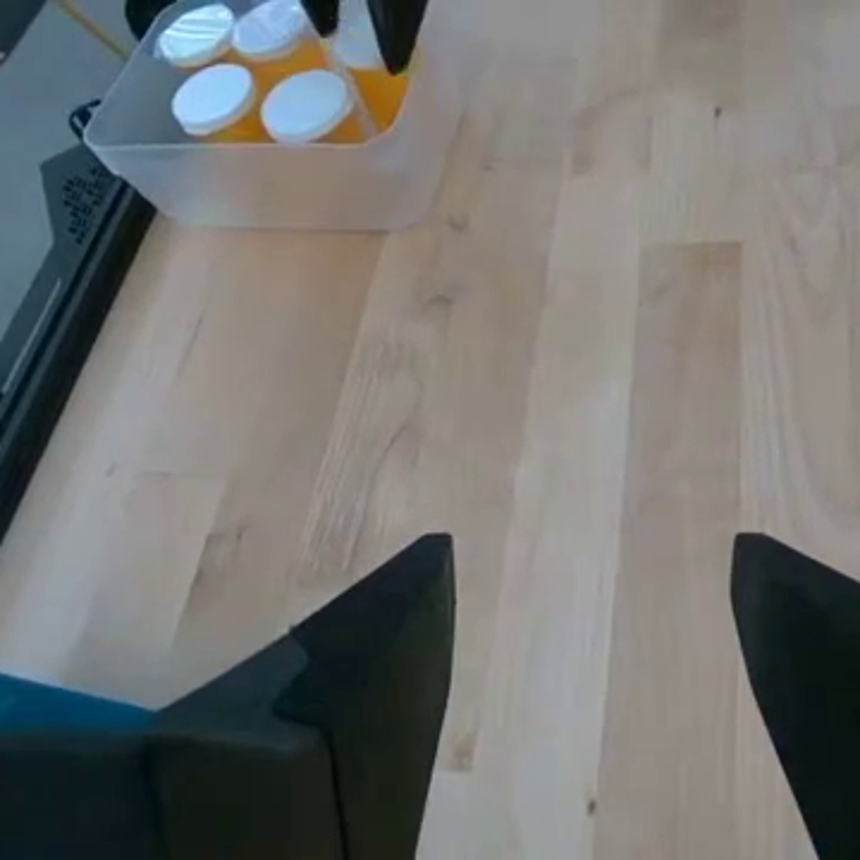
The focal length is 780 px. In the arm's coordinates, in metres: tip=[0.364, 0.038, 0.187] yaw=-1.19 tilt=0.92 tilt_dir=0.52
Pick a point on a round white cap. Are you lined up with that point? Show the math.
Round white cap: at (194, 39)
Where the gripper would land if it went straight down: (658, 775)
Gap right in the image: about -0.219 m
Gap up in the image: about 0.372 m
Image right, in the arm's axes = (cos(yaw), sin(yaw)) = (cos(-1.19), sin(-1.19)) = (0.372, -0.928)
Image up, in the arm's axes = (-sin(yaw), cos(yaw)) = (0.928, 0.372)
Move = gap right * image right + gap up * image up = -0.219 * (0.372, -0.928) + 0.372 * (0.928, 0.372) = (0.264, 0.342) m
Goal = tip + move = (0.364, 0.038) + (0.264, 0.342) = (0.628, 0.380) m
Distance to move = sqrt(0.264^2 + 0.342^2) = 0.432 m
Lined up (within 0.02 m)? 0.432 >= 0.02, so no
